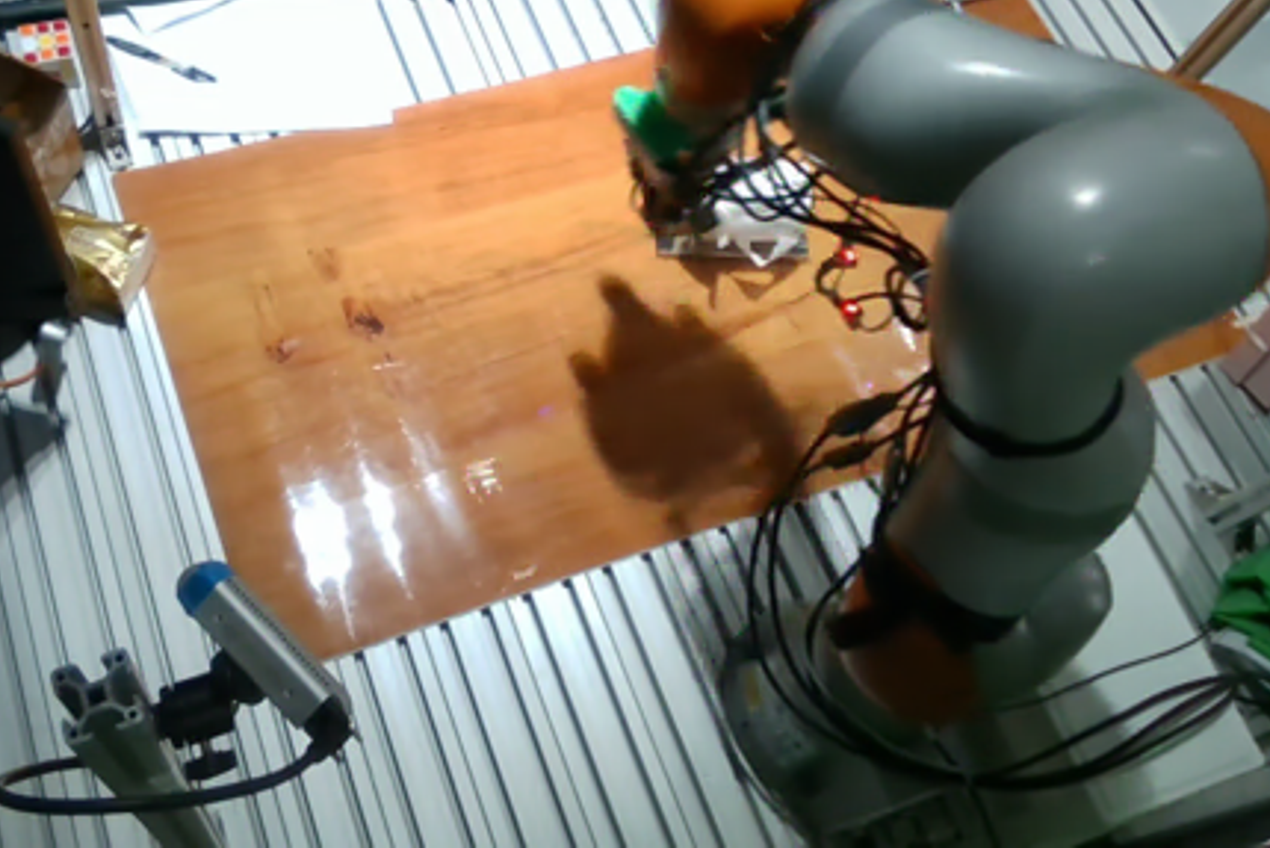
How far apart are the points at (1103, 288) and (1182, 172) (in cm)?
7.7
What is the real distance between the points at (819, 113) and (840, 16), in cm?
6.7
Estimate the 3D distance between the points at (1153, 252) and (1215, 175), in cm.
5.5
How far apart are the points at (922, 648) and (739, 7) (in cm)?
47.6
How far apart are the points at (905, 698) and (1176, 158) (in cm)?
43.7
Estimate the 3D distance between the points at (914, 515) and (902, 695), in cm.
13.5
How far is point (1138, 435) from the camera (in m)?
0.815
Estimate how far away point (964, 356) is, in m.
0.759
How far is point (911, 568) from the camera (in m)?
0.929
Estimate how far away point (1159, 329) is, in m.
0.721
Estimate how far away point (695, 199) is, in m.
1.292
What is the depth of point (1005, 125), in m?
0.822
